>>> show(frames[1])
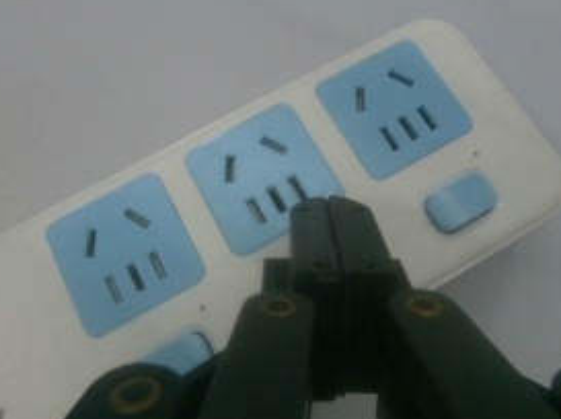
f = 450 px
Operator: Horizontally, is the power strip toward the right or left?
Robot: Right
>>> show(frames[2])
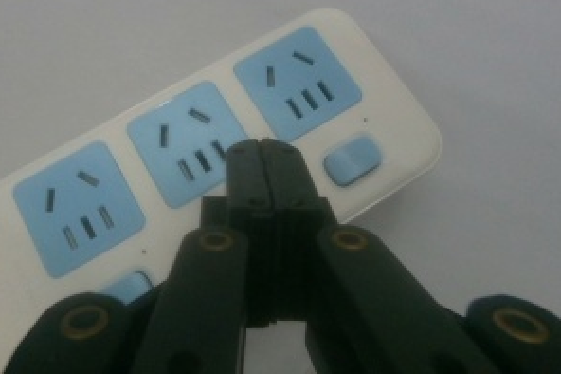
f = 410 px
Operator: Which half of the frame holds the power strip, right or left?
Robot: Left
